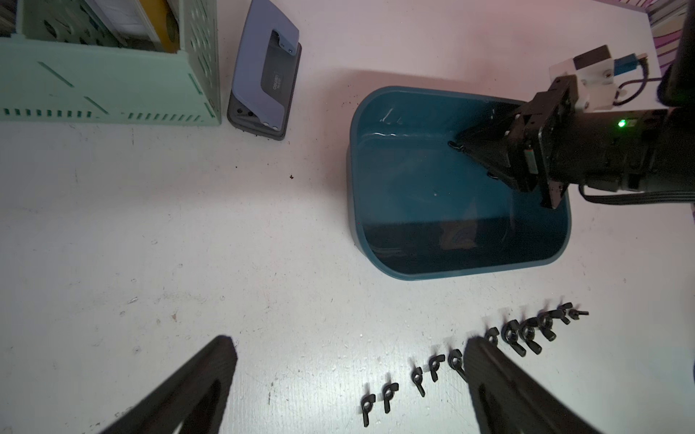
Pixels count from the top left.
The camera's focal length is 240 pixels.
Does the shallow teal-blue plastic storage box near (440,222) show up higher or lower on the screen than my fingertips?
higher
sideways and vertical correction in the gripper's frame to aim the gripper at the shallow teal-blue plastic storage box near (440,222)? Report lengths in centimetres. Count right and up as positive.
(11.0, -5.1)
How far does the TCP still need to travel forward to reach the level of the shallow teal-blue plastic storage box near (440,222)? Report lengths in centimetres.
19.2
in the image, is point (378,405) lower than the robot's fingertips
yes
